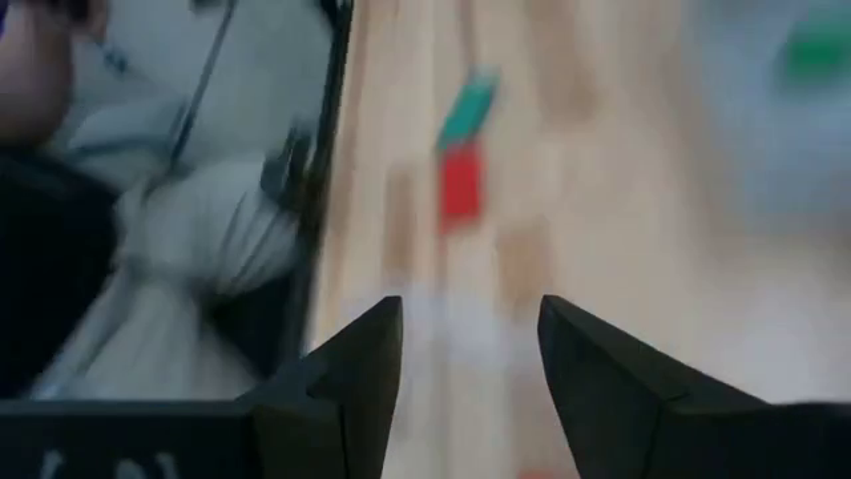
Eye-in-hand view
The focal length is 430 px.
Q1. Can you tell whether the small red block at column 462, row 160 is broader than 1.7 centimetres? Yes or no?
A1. Yes

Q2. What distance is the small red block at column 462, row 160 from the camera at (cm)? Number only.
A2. 32.7

